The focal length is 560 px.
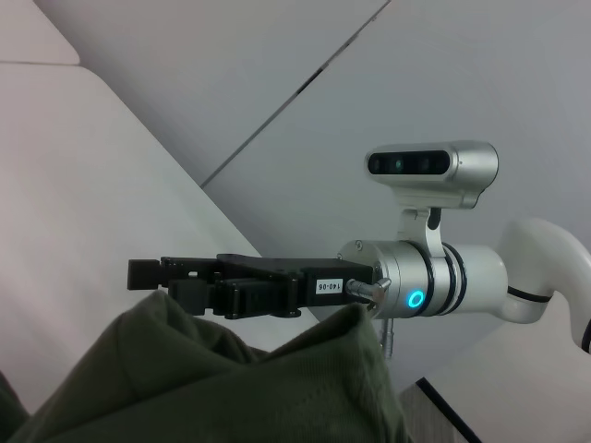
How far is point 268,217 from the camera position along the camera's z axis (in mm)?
760

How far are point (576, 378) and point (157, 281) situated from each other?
2791mm

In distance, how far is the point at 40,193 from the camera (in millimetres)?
468

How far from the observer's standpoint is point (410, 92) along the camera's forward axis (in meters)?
0.674

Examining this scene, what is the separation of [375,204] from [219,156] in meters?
0.216

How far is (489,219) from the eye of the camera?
69.6 cm

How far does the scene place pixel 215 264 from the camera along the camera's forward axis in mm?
368

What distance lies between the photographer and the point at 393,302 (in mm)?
375

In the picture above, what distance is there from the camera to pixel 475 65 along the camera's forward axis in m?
0.649

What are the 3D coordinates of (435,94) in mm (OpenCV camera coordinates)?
(172, -155, 668)

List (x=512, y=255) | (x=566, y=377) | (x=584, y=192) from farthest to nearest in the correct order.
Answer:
1. (x=566, y=377)
2. (x=584, y=192)
3. (x=512, y=255)

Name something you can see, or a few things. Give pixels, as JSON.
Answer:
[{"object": "held cloth", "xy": [232, 389]}]

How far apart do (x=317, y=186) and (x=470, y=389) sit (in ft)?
7.925

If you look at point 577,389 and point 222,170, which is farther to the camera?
point 577,389

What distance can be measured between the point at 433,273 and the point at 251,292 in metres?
0.148

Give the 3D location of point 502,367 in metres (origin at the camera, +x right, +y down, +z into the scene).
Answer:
(1.024, 0.684, 2.731)

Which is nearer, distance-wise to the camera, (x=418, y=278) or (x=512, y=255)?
(x=418, y=278)

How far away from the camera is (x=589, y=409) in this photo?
8.796 ft
